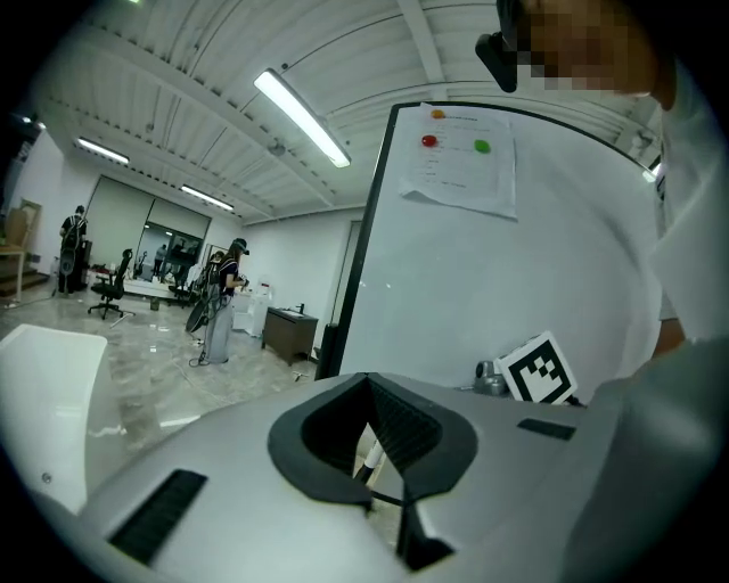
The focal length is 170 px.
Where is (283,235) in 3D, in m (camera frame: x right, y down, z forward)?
(-1.888, -1.269, 3.610)

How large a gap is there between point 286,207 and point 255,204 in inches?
28.93

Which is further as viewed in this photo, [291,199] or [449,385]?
[291,199]

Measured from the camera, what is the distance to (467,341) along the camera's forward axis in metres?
0.221

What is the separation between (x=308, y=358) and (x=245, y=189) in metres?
3.679

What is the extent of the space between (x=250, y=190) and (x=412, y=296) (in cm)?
429.1

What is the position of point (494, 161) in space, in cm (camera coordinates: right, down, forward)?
(24.1, -24.2, 22.9)

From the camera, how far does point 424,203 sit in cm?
26.7

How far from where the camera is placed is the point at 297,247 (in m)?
3.347

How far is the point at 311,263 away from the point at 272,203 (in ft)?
6.385

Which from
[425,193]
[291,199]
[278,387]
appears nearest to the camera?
[425,193]

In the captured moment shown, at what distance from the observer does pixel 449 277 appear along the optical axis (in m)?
0.241

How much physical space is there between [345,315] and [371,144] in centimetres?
220.8

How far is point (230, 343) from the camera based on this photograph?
255.3 cm

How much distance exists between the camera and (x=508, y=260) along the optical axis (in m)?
0.212

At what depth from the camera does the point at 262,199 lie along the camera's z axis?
3.330 metres

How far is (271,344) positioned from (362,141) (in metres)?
3.284

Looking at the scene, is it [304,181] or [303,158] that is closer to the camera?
[303,158]

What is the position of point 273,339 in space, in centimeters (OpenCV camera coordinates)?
(-155.9, 84.3, 266.2)

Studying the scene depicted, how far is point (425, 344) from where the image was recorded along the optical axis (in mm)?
242

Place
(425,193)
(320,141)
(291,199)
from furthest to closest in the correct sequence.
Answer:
(291,199), (320,141), (425,193)

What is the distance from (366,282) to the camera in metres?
0.287

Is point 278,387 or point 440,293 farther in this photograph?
point 278,387
